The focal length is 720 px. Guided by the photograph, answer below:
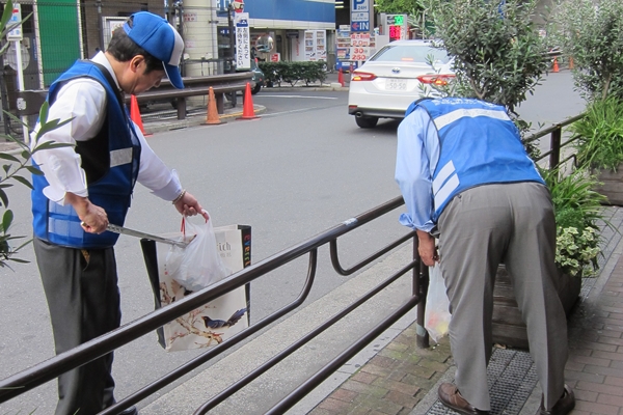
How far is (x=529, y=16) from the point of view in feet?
14.3

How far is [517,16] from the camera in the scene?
4.38 metres

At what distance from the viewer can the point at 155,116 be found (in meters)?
15.9

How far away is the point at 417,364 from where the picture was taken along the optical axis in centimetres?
393

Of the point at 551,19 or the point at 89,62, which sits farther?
the point at 551,19

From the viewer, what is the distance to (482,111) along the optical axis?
3.21 metres

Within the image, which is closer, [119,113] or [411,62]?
[119,113]

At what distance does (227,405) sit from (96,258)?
3.91ft

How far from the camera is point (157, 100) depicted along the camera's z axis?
1482cm

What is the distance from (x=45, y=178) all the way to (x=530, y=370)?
2583 millimetres

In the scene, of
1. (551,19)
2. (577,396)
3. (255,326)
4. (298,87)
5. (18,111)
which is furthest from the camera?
(298,87)

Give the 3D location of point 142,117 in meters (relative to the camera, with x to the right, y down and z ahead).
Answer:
(-3.64, -1.94, 15.57)

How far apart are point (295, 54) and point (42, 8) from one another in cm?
1945

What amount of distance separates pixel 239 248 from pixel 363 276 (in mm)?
2558

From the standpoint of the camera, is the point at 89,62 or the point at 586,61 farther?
the point at 586,61

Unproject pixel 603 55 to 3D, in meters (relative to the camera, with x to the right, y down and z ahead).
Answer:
(3.12, -1.62, 7.71)

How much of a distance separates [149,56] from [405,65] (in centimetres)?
1009

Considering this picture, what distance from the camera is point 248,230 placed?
128 inches

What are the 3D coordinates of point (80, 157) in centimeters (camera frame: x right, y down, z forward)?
(-87, -19, 273)

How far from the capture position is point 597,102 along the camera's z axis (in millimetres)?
7738

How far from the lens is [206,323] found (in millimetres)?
3053

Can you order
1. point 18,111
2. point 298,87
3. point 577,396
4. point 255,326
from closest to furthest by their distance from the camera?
point 255,326
point 577,396
point 18,111
point 298,87

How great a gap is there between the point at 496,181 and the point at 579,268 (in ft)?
4.64
